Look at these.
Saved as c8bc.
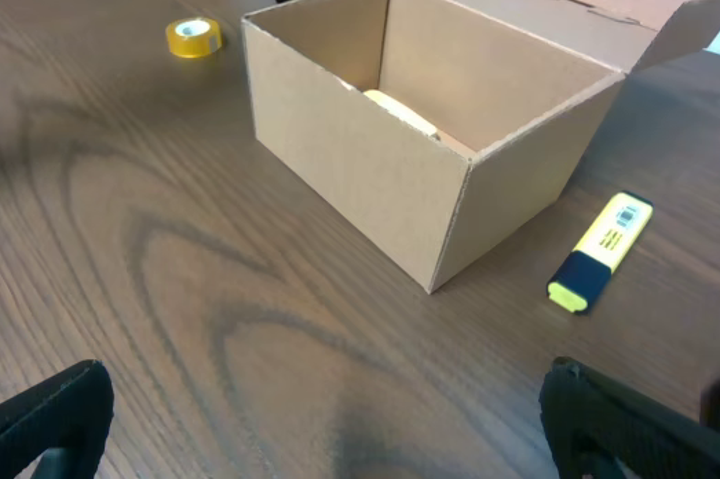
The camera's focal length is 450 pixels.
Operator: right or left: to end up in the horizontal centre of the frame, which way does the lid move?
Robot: left
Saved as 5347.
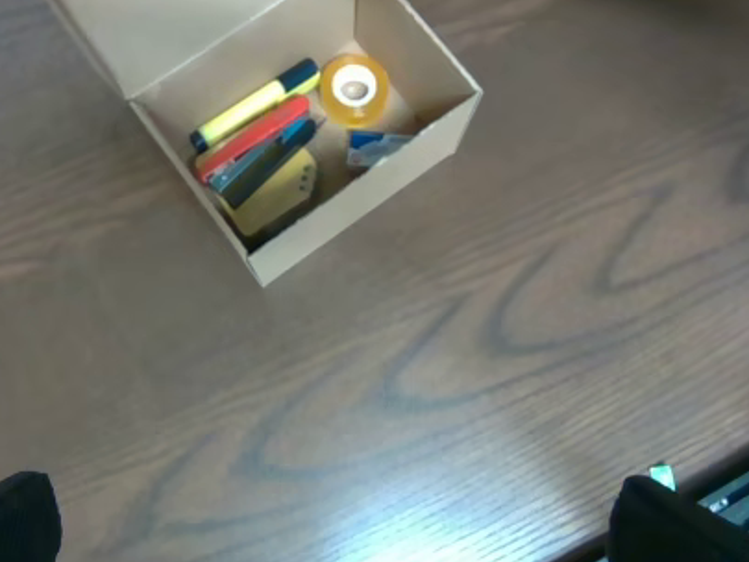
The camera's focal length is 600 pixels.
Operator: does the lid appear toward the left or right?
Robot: left
